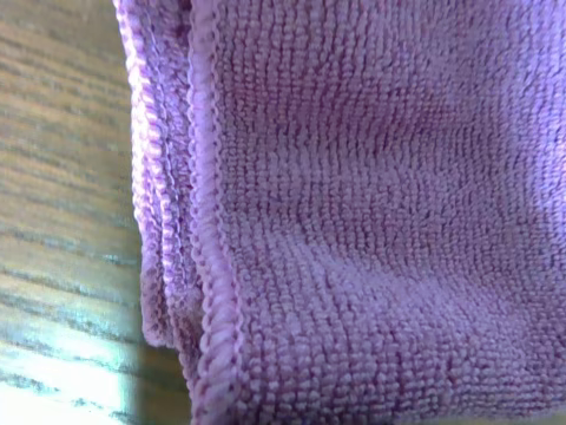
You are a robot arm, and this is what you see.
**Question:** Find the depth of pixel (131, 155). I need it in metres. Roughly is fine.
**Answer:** The estimated depth of pixel (131, 155) from the camera is 0.11 m.

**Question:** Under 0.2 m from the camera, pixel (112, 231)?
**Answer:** yes

